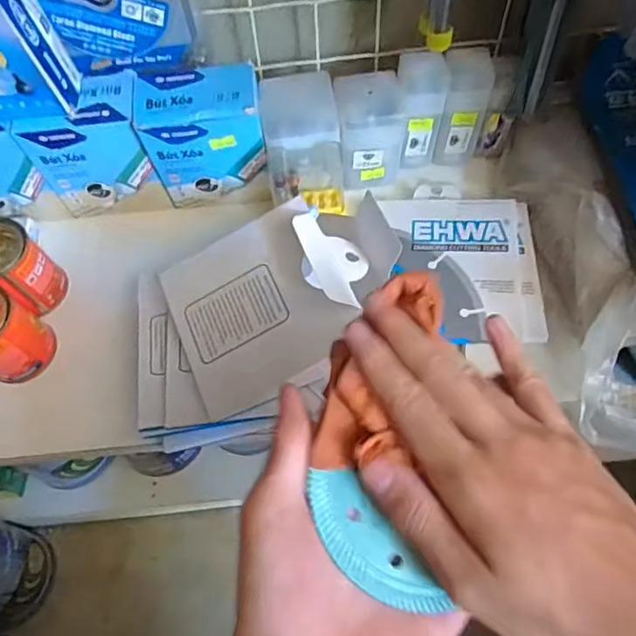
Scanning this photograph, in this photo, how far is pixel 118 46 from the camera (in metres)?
0.425

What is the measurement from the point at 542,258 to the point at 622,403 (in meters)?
0.128

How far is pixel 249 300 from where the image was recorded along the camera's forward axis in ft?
1.293

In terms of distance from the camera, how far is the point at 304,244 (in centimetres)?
37.4

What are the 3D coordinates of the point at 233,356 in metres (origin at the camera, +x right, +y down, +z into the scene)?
(-0.060, 0.028, 0.385)

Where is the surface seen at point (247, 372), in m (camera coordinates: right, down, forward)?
(-0.051, 0.040, 0.392)

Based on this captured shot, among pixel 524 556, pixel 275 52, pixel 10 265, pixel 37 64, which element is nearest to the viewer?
pixel 524 556

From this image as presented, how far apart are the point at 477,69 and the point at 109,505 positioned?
0.651 meters

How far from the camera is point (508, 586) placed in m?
0.208

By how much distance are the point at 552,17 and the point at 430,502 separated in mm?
347

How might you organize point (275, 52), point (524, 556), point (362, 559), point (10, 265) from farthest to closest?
point (275, 52)
point (10, 265)
point (362, 559)
point (524, 556)

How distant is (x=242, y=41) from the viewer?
0.475 m

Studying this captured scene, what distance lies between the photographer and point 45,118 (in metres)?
0.401

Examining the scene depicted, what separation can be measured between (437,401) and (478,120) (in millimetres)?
318

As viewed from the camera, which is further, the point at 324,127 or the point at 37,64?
the point at 324,127

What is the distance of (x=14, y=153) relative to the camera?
42.7 centimetres

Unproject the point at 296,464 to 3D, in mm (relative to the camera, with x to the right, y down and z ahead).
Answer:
(-10, 66, 242)

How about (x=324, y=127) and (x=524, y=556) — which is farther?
(x=324, y=127)

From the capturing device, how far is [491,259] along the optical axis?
43.8 centimetres

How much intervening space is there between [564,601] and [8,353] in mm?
380

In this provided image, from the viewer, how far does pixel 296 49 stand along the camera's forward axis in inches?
18.82

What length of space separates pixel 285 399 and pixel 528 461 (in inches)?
4.38

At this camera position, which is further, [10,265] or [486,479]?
[10,265]
